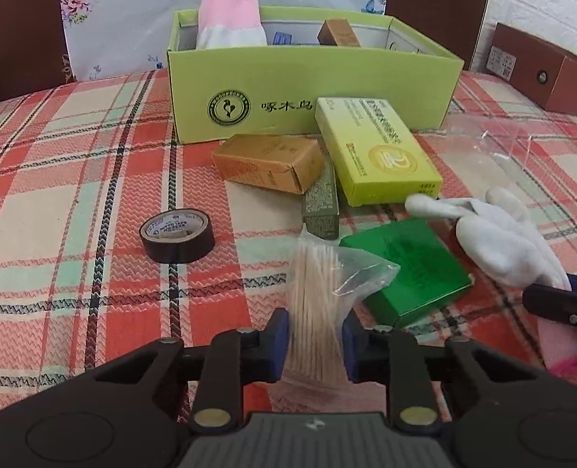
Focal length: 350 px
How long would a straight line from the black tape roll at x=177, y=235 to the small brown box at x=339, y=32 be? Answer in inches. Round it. Roughly 10 inches.
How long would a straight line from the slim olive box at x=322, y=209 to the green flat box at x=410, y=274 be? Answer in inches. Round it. Roughly 3 inches.
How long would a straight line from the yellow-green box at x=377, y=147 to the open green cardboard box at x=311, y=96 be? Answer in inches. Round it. Roughly 4 inches.
